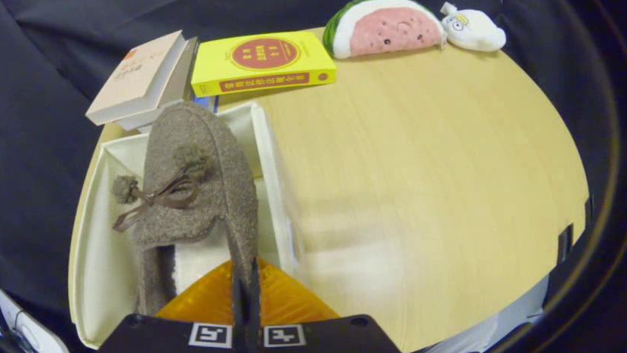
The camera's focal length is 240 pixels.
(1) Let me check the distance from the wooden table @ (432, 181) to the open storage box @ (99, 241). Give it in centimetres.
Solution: around 41.9 cm
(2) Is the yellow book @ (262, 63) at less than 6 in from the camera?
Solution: nope
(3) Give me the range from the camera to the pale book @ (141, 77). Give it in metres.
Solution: around 0.329 m
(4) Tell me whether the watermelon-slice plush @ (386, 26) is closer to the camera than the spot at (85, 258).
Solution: nope
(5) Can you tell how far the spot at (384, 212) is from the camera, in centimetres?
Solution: around 31.2 cm
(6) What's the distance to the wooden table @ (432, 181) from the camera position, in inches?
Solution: around 13.0 in
